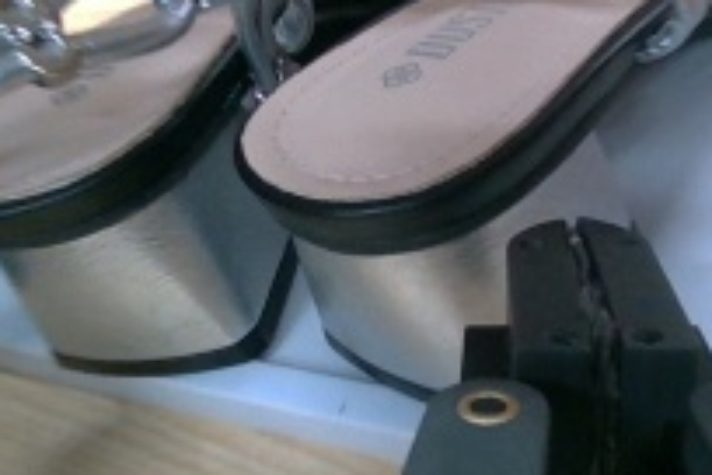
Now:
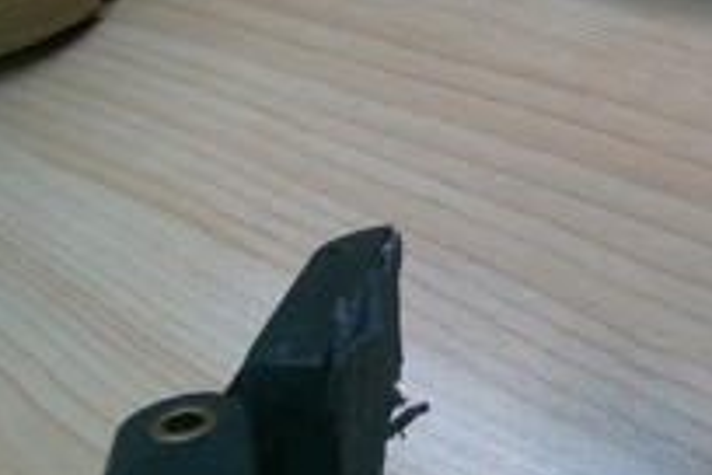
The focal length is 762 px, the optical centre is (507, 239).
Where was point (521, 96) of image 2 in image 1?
out of view
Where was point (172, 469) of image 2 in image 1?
on the gripper
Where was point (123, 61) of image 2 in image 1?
out of view
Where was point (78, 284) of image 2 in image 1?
out of view
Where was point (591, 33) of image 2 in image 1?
out of view
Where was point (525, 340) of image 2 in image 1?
out of view
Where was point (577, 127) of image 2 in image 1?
out of view
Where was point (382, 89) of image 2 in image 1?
out of view
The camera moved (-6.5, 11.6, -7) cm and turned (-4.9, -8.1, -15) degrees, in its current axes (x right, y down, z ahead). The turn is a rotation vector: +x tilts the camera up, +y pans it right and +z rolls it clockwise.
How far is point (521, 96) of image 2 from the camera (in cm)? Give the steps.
Match in image 1: out of view, so can't triangulate
Depth ≈ 18.7 cm
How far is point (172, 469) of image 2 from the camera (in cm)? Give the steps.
Match in image 1: it moves with the camera, so can't triangulate
Depth ≈ 6.0 cm
